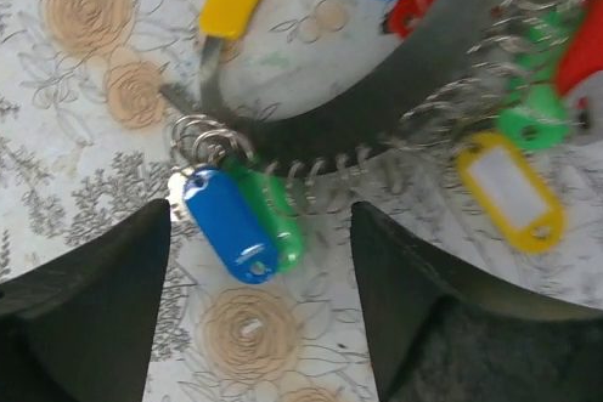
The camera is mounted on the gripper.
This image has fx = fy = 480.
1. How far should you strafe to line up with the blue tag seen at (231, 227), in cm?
About 1.0 cm left.
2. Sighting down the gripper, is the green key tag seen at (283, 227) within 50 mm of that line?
yes
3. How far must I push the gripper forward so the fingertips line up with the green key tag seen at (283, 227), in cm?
Estimated 0.9 cm.
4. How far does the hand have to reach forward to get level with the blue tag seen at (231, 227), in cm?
Something like 0.8 cm.
